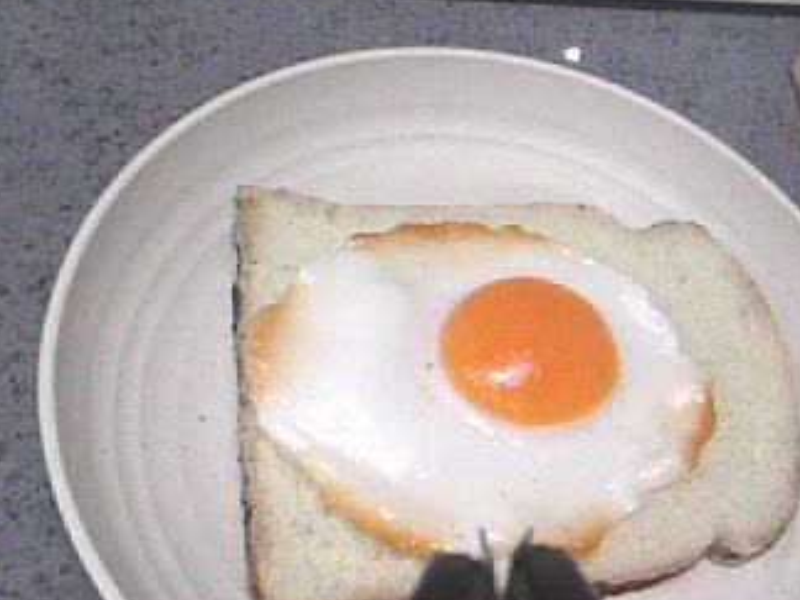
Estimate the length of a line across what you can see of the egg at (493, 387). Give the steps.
Real size ~ 10.7 cm
Endpoints: (247, 384), (709, 391)
Size in pixels = sqrt((709 - 247)**2 + (391 - 384)**2) = 462 px
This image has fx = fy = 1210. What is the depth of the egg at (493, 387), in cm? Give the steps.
Depth = focal length * real size / size in pixels = 1210 * 10.7 / 462 = 28.0 cm
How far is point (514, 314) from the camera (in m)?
0.279
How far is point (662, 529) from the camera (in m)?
0.270
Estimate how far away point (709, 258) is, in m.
0.311
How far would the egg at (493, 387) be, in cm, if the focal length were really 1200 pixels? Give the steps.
Depth = focal length * real size / size in pixels = 1200 * 10.7 / 462 = 27.8 cm
